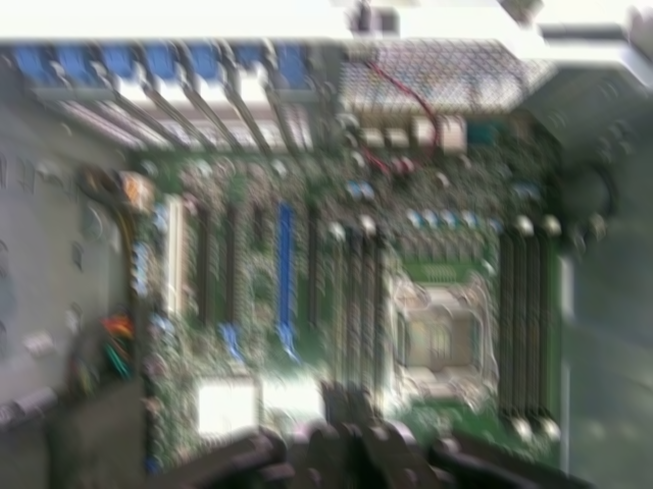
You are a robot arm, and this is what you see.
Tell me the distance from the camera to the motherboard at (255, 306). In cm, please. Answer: 30.6 cm.
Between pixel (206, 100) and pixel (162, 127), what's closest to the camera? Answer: Pixel (206, 100).
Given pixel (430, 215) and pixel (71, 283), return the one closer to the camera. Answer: Pixel (71, 283).
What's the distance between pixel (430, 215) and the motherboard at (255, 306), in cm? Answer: 14.8 cm.
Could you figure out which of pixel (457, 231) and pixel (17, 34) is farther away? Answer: Pixel (457, 231).
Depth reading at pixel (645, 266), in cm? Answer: 22.2 cm.
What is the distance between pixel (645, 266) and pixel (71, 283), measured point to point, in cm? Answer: 33.6 cm.
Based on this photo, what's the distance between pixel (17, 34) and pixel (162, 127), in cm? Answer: 10.0 cm.
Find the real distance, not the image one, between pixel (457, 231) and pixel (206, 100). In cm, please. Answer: 19.9 cm.
